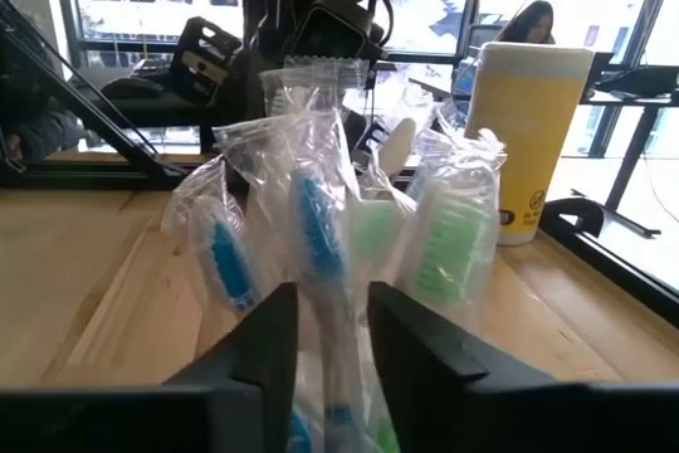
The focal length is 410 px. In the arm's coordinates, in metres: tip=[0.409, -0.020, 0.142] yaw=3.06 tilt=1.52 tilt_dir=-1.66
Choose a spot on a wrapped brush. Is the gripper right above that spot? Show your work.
Wrapped brush: at (317, 257)
Spot straight below the gripper: (332, 383)
Offset right in the image ≈ -0.006 m
Offset up in the image ≈ 0.016 m
Image right, in the arm's axes = (cos(yaw), sin(yaw)) = (cos(3.06), sin(3.06)) = (-0.997, 0.082)
Image up, in the arm's axes = (-sin(yaw), cos(yaw)) = (-0.082, -0.997)
Move = offset right × image right + offset up × image up = -0.006 × (-0.997, 0.082) + 0.016 × (-0.082, -0.997) = (0.005, -0.016) m
New position = tip + move = (0.409, -0.020) + (0.005, -0.016) = (0.414, -0.036) m
Distance to move = √(0.005² + (-0.016)²) = 0.017 m
Lined up (within 0.02 m)? 0.017 < 0.02, so yes
